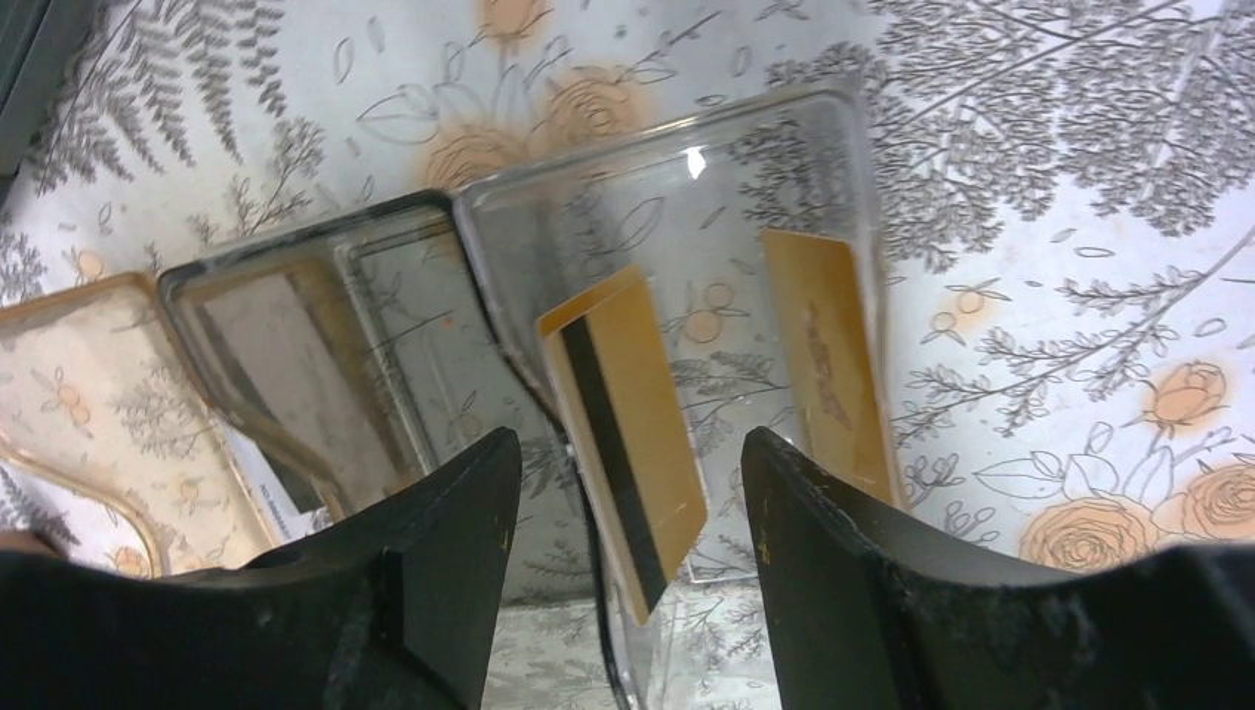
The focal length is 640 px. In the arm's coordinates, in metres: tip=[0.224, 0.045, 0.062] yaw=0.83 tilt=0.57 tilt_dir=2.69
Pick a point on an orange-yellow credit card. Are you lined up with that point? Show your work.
Orange-yellow credit card: at (598, 332)
Spot straight below the gripper: (655, 381)
Gap right in the image ~ -0.013 m
Gap up in the image ~ 0.019 m
Image right, in the arm's axes = (cos(yaw), sin(yaw)) = (cos(0.83), sin(0.83)) = (0.675, 0.738)
Image up, in the arm's axes = (-sin(yaw), cos(yaw)) = (-0.738, 0.675)
Move = gap right * image right + gap up * image up = -0.013 * (0.675, 0.738) + 0.019 * (-0.738, 0.675) = (-0.023, 0.003) m
New position = tip + move = (0.224, 0.045) + (-0.023, 0.003) = (0.201, 0.048) m
Length of the move = sqrt((-0.023)**2 + 0.003**2) = 0.023 m
Lined up (within 0.02 m)? 0.023 >= 0.02, so no
